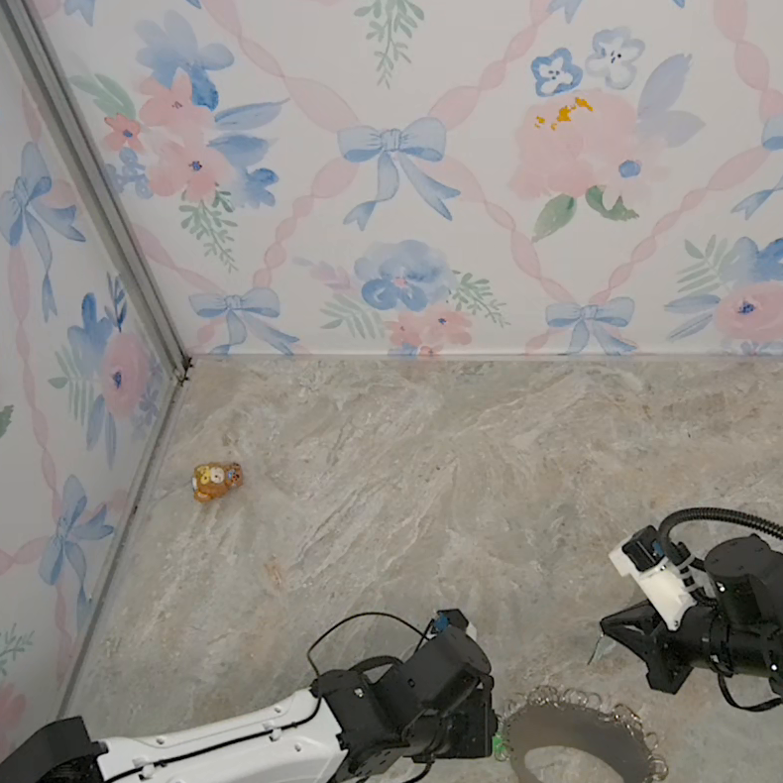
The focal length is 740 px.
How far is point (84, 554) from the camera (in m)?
0.998
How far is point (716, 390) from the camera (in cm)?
119.9
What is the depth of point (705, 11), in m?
0.855
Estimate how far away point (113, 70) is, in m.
0.903
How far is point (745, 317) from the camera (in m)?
1.212
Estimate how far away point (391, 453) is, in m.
1.111
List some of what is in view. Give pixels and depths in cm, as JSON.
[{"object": "small brown bear toy", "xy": [209, 481], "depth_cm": 103.6}]
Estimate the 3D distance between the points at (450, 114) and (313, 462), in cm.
52.3
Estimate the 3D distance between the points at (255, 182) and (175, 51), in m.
0.184
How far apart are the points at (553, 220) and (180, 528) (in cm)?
68.5
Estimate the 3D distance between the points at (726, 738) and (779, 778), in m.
0.067
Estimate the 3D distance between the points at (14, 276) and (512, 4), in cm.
65.0
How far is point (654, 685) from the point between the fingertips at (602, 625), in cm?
9.7
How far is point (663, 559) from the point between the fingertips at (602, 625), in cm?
13.9
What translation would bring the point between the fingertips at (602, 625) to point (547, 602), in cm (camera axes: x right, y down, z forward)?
-4.4, 1.5, 17.9
